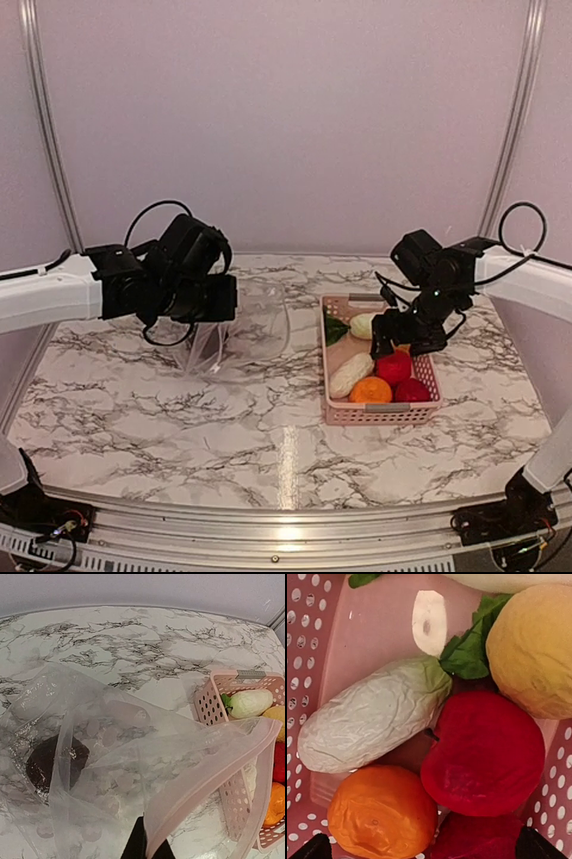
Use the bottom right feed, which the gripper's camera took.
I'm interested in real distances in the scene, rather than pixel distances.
Measured point to point, pixel (x=399, y=754) and pixel (x=471, y=793) are 3.4 inches apart.
Of pixel (x=399, y=754) and pixel (x=288, y=680), nearest the camera position is pixel (x=288, y=680).
The segment joining pixel (x=288, y=680) and pixel (x=504, y=849) has a length of 7.0 inches.
Of the two, pixel (x=374, y=751) and pixel (x=471, y=793), the one nearest the camera is pixel (x=471, y=793).
From the camera, pixel (x=551, y=761) is more distant than pixel (x=487, y=856) by 1.5 inches.
